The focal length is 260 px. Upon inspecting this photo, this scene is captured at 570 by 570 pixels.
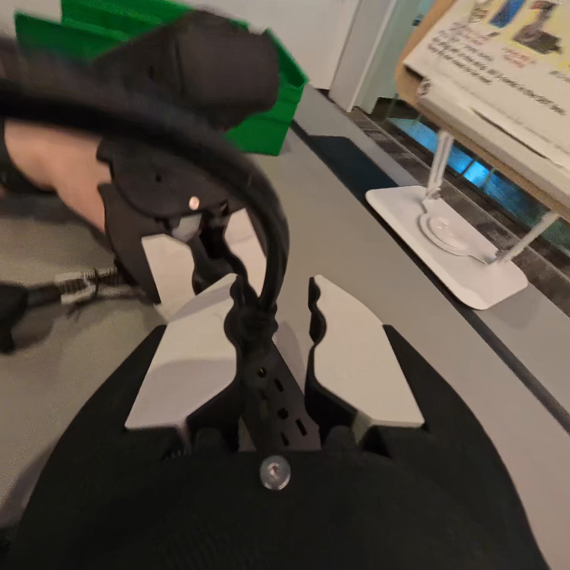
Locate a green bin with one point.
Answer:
(271,117)

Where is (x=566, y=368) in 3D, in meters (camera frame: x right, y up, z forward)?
(0.316, -0.093, 0.295)

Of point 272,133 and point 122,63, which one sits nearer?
point 122,63

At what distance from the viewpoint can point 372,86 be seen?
3049 millimetres

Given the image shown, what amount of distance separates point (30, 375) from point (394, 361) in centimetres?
20.9

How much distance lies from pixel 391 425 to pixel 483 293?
1.150 ft

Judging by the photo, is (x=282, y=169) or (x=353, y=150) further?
(x=353, y=150)

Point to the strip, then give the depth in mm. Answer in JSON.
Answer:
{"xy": [281, 407], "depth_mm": 173}

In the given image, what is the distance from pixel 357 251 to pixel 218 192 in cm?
19.8

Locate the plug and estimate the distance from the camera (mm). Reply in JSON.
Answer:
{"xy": [254, 317], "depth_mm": 151}

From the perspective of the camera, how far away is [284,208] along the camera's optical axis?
330 mm

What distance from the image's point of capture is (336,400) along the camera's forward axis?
0.220 feet

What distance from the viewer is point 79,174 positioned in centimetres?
16.4

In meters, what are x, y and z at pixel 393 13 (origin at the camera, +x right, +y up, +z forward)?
(1.020, 2.567, 2.538)

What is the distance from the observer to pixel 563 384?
279 mm

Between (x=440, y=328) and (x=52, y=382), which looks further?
(x=440, y=328)

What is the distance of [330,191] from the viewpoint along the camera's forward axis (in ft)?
1.257

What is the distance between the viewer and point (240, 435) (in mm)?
167

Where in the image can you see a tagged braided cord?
(74,287)

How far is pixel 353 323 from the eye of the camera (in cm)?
9.5

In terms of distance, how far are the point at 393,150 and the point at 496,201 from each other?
42.04 inches
